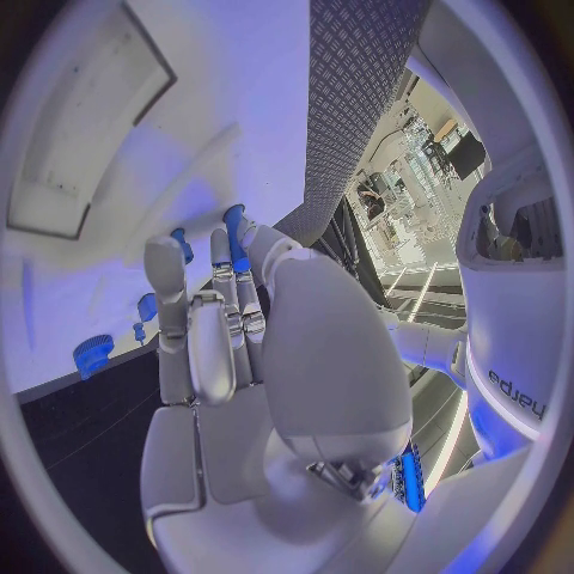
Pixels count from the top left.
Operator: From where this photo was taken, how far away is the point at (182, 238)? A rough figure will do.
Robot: Approx. 0.1 metres.
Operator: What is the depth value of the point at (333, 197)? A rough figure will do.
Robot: Approx. 0.3 metres.
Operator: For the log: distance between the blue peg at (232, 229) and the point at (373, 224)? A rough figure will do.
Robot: Approx. 3.6 metres.
